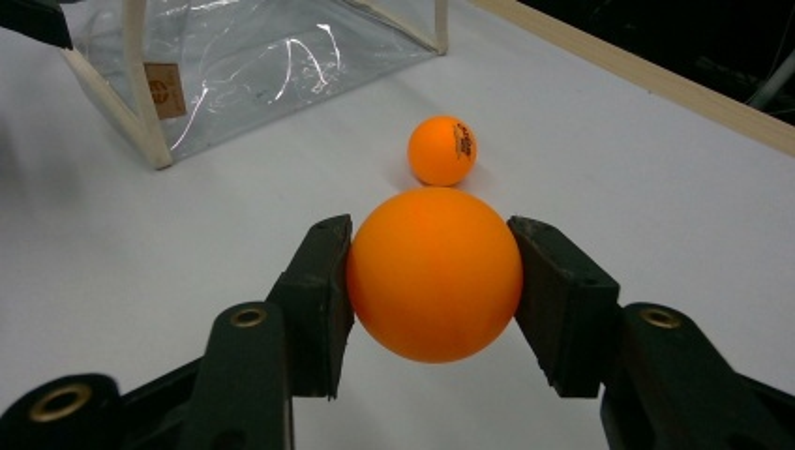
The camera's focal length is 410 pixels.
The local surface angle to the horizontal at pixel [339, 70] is 0 degrees.
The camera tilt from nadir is 41 degrees.
